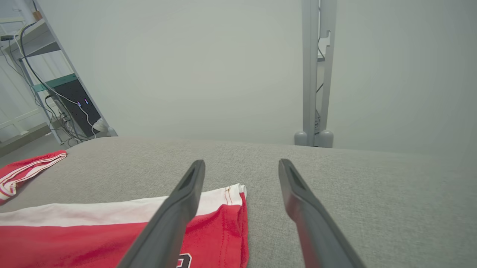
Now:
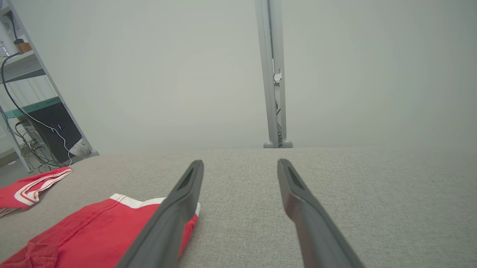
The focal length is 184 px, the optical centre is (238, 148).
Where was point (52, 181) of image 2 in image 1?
[40, 167]
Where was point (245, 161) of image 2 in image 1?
[267, 169]
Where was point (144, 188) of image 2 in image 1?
[122, 198]
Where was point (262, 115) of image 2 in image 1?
[296, 98]
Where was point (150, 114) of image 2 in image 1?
[163, 92]
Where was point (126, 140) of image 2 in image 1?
[140, 120]
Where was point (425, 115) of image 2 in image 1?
out of view
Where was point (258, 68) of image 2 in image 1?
[297, 31]
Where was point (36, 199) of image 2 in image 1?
[12, 192]
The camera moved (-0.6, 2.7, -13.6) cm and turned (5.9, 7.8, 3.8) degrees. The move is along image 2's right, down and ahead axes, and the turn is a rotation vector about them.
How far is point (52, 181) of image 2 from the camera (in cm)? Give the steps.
In image 1: (40, 167)
Lens distortion: too large to triangulate
Depth by eye ≈ 45.9 cm
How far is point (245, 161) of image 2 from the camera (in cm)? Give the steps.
In image 1: (267, 169)
Lens distortion: small
With the camera's turn undone = (267, 169) rotated by (-5.9, -7.8, -3.8) degrees = (244, 187)
Disparity in y = 187 - 161 = 26 px
Pixels from centre = 187 - 148 = 39 px
Depth = (focal length * move down - pixels from centre * move ahead) / disparity = (184 * 2.7 - 39 * (-13.6)) / 26 = (496.8 - (-530.4)) / 26 = 1027.2 / 26 = 39.5 cm
